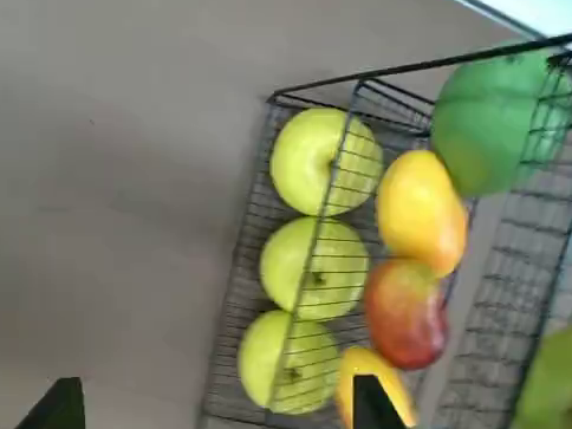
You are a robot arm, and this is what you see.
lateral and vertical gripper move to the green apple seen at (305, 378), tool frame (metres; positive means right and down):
[+0.068, +0.150]
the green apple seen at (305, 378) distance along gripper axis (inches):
12.1
